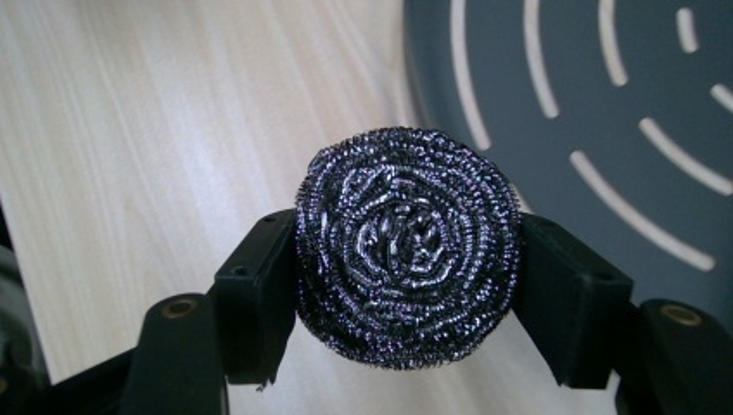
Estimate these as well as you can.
Query: How far away from the viewer does point (x=353, y=156) sit?
Result: 7.6 cm
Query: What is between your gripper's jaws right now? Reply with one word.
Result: Scourer
Query: From the camera, how far is the round steel-wool scourer at (x=410, y=248)?
Result: 7.2 cm
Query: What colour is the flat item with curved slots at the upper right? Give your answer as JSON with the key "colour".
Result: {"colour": "dark grey"}
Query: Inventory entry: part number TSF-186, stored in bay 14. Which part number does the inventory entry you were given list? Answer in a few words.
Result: Part number TSF-186
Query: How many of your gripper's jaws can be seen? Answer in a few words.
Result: Two jaws
